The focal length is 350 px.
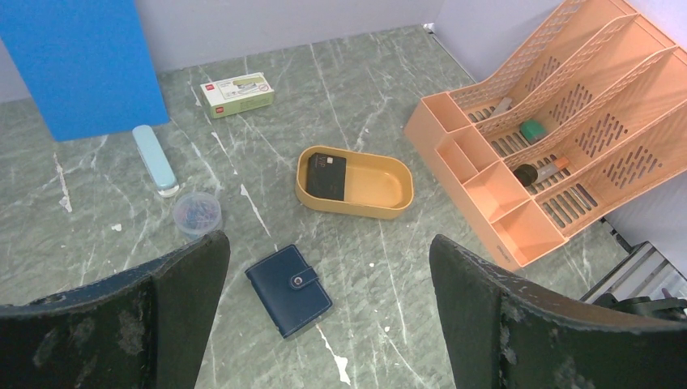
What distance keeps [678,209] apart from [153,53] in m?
0.98

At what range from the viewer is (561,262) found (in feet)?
2.05

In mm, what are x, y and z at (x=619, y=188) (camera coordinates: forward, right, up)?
(672, 538, 16)

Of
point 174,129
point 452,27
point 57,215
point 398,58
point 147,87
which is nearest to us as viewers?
point 57,215

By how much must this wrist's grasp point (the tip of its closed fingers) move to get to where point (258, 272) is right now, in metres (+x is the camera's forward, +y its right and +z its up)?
(0.325, -0.109, -0.086)

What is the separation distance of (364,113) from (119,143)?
428 millimetres

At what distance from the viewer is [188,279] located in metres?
0.11

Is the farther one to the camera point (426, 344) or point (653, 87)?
point (653, 87)

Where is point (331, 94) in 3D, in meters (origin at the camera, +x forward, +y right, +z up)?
(0.700, -0.022, 0.205)

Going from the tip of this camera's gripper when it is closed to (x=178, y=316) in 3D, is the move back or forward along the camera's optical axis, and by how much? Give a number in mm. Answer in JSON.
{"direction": "back", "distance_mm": 46}

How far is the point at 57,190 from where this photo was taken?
0.48 metres

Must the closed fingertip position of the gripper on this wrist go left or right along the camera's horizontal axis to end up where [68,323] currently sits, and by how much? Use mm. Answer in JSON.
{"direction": "left", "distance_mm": 43}

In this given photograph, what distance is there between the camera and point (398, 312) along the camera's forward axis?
1.672ft

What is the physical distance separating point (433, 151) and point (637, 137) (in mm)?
331

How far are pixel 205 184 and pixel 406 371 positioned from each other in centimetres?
39.9

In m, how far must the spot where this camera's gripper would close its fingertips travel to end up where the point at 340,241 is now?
0.40

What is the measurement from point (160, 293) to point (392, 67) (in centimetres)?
78.1

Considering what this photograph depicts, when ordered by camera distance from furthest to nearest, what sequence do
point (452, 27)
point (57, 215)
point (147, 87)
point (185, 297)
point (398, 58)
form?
1. point (452, 27)
2. point (398, 58)
3. point (147, 87)
4. point (57, 215)
5. point (185, 297)

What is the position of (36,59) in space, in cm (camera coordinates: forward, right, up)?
(45.8, -40.5, 18.2)

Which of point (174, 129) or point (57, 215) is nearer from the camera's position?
point (57, 215)

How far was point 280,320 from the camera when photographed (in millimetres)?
452

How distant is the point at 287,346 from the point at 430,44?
76.3 centimetres

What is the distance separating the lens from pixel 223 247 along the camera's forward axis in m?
0.14

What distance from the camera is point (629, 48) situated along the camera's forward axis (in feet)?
1.96

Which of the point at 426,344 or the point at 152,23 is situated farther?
the point at 152,23

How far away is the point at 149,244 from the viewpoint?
0.48 meters

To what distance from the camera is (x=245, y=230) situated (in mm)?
518
